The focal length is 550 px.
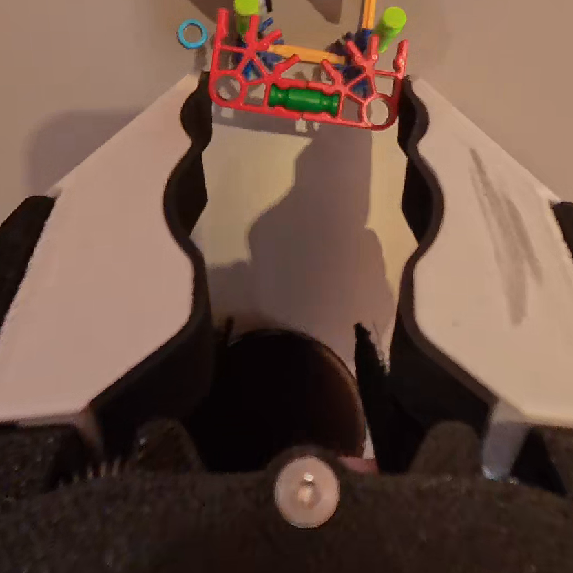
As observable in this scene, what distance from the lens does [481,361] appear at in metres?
0.07

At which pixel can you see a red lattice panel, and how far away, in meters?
(308,87), 0.128 meters

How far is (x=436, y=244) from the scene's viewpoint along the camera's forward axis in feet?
0.28

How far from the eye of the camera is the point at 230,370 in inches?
7.30

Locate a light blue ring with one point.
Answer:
(193, 32)

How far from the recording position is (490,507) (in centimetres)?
5.7
